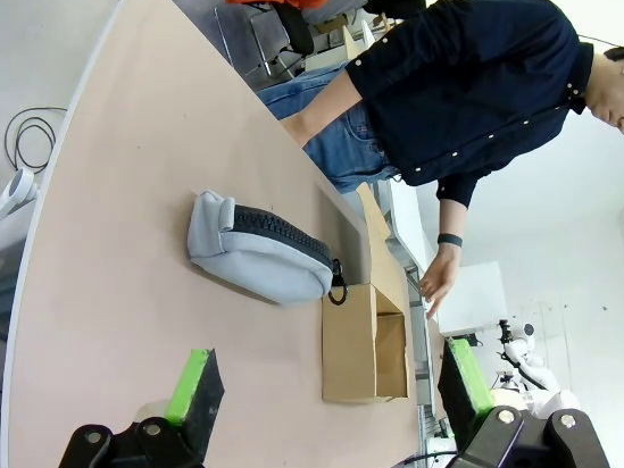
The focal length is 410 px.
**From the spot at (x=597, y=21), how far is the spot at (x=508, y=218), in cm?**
~178.0 centimeters

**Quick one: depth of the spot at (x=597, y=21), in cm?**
I'd estimate 197.2 centimeters.

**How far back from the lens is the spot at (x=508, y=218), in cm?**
Depth: 320.7 centimeters.

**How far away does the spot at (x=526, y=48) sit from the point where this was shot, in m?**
Roughly 0.640 meters.

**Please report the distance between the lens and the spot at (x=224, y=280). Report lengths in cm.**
Its depth is about 44.3 centimeters.

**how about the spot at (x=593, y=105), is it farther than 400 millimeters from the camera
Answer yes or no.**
yes

